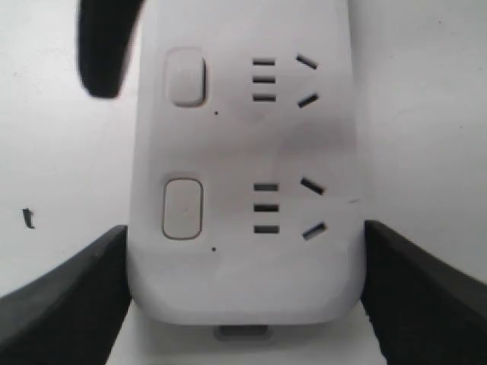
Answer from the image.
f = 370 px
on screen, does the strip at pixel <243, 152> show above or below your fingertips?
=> The strip at pixel <243, 152> appears above the fingertips in the picture.
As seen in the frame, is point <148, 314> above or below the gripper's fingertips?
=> In the frame, point <148, 314> is below the gripper's fingertips.
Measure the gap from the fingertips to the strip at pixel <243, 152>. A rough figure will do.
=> I'd put it at 0.04 m.
